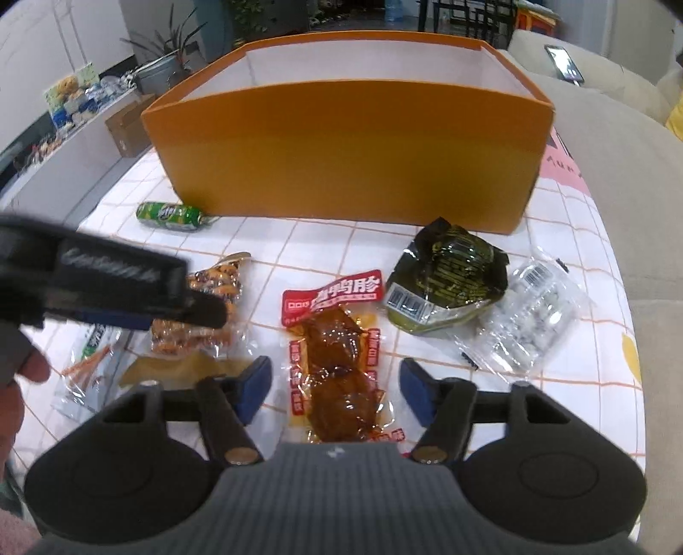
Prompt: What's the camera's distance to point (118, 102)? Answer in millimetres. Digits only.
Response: 1187

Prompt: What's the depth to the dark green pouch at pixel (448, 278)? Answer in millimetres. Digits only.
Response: 188

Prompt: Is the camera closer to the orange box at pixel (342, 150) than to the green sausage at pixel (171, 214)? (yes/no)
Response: yes

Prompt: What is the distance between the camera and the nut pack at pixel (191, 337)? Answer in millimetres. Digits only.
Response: 177

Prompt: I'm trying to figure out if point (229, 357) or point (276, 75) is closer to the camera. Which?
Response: point (229, 357)

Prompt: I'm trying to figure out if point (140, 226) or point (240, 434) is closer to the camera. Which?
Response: point (240, 434)

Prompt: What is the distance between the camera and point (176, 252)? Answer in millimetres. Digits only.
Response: 252

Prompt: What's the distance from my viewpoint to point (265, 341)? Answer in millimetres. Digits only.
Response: 197

